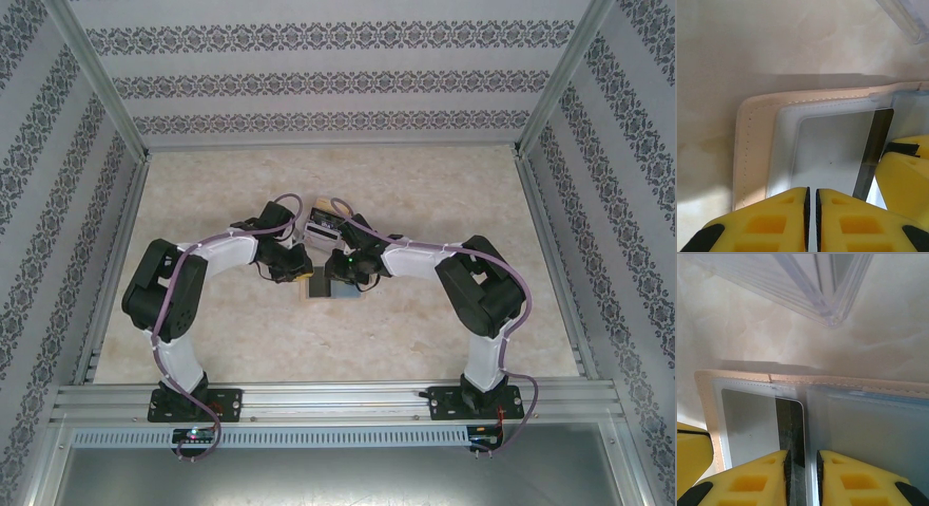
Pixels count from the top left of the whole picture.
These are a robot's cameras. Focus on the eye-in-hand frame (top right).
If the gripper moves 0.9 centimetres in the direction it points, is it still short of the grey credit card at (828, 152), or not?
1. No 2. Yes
2
